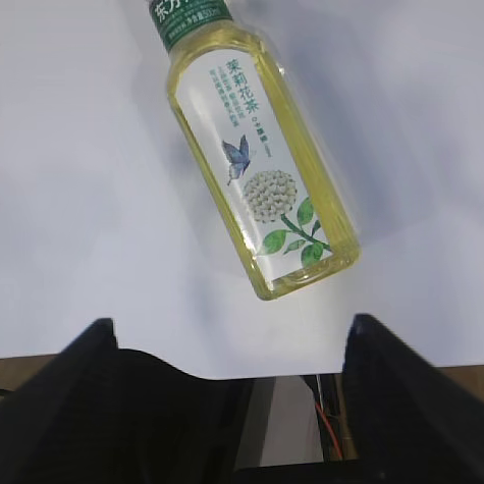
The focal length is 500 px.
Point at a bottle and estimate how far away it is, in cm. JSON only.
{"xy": [256, 152], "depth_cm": 24.5}
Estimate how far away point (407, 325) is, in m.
0.30
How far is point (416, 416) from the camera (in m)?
0.08
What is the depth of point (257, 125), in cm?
24.4
